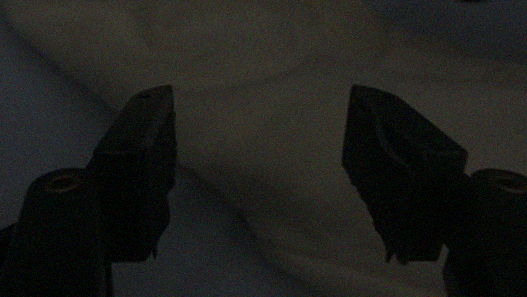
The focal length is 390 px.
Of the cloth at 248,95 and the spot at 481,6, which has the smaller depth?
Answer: cloth at 248,95
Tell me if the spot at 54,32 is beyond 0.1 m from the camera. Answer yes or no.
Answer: yes
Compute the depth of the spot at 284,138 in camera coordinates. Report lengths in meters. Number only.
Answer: 0.143
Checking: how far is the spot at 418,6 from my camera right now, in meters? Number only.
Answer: 0.284
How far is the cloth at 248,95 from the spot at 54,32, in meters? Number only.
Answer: 0.083
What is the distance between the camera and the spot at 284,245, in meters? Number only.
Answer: 0.140
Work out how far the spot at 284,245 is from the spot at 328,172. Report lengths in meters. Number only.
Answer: 0.030
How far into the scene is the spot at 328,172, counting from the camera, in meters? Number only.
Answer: 0.141
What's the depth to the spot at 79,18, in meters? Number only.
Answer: 0.153
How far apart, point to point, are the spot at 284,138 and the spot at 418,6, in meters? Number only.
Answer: 0.201
